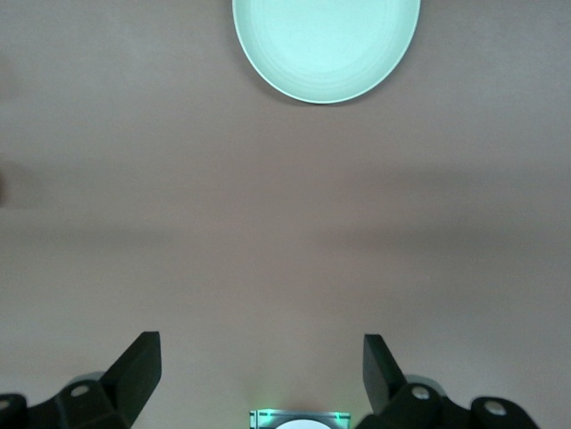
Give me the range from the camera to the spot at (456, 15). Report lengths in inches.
17.2
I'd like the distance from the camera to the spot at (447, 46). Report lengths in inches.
17.6
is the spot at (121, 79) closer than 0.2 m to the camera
No
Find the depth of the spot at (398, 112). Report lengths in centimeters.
47.6
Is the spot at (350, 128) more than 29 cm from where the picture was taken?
Yes
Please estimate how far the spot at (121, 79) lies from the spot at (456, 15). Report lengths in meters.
0.450
